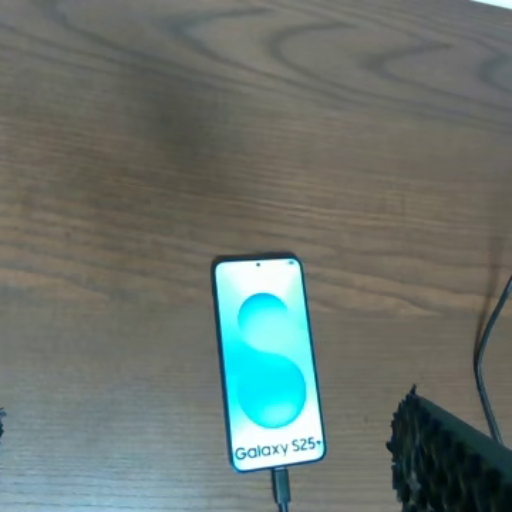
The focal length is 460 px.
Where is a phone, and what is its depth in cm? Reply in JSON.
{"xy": [270, 388], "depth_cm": 34.9}
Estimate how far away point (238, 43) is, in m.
0.423
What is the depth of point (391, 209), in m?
0.420
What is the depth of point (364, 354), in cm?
38.2
